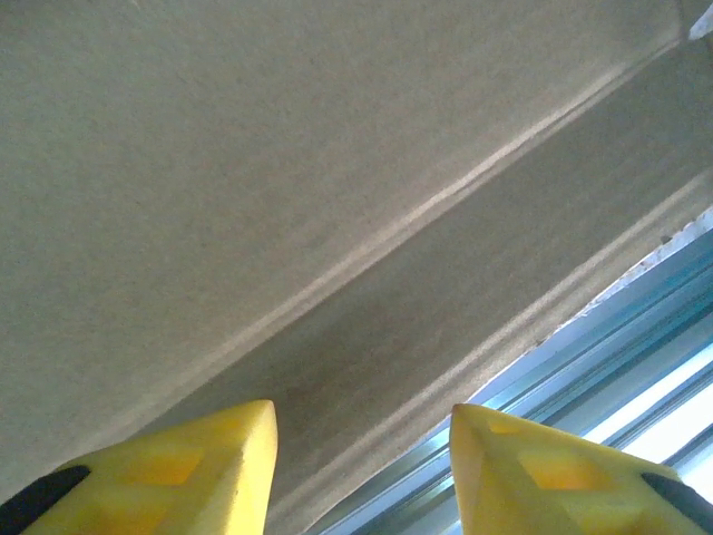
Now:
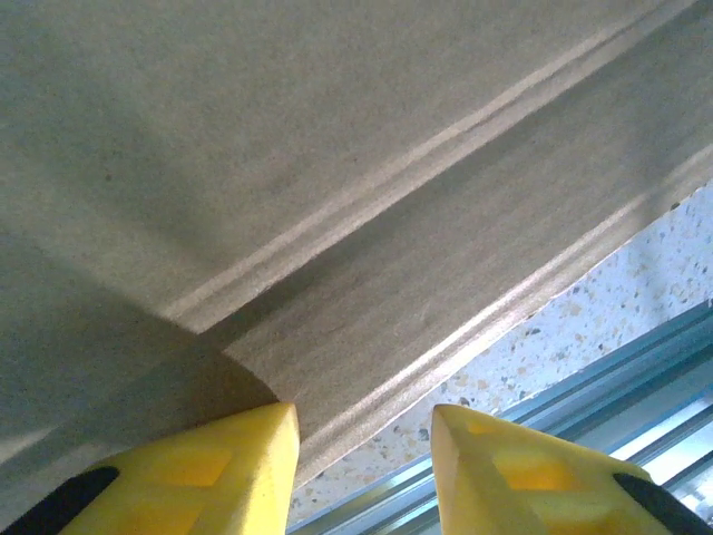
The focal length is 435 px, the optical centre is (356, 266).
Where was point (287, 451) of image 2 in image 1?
on the gripper
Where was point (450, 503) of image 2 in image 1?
on the gripper
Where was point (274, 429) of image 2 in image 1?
on the gripper
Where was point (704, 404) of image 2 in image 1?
out of view
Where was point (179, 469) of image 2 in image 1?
on the gripper
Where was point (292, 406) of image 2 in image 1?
on the gripper
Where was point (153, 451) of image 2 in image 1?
on the gripper
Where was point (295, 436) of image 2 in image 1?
on the gripper
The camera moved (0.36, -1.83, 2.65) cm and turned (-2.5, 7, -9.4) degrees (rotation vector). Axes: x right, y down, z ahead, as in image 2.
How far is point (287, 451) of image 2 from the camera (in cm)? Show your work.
Match in image 1: it moves with the camera, so can't triangulate
Depth ≈ 8.5 cm
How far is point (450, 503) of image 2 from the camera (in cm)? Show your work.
Match in image 1: it moves with the camera, so can't triangulate
Depth ≈ 7.5 cm
